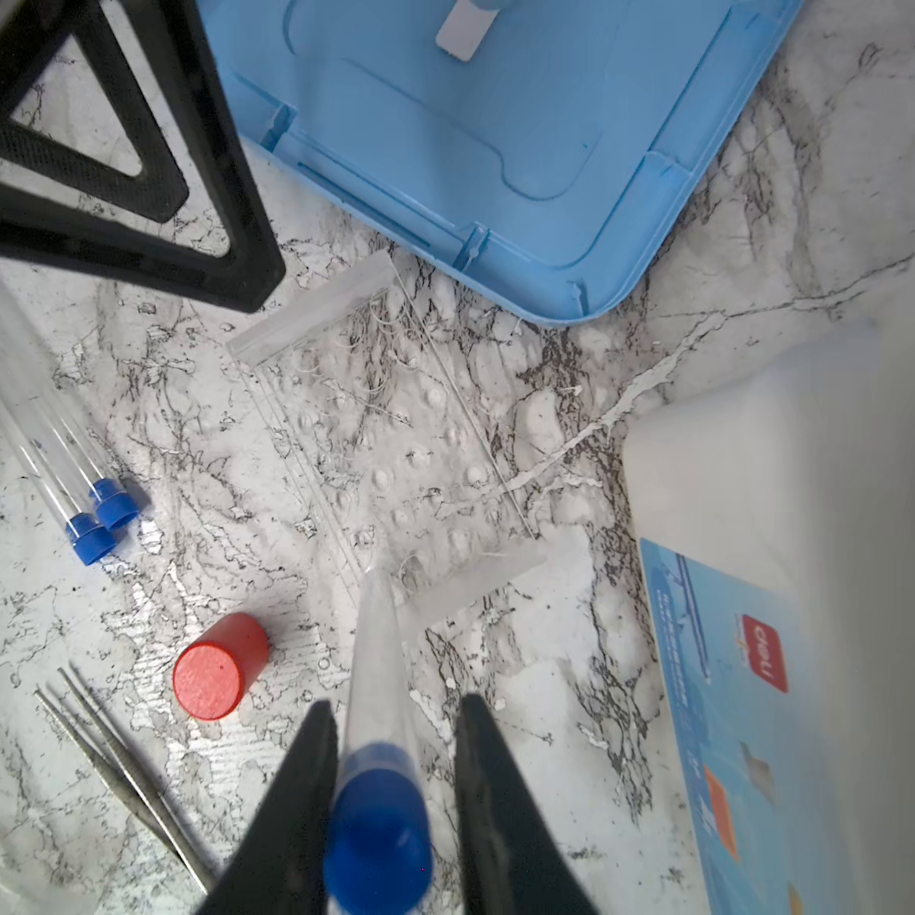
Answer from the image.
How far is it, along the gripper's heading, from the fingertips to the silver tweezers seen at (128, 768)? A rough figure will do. 9 cm
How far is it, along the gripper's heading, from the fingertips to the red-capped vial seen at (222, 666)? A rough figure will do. 8 cm
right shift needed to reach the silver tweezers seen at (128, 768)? no
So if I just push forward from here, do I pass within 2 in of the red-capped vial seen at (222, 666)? no
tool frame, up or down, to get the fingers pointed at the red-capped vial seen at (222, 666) down
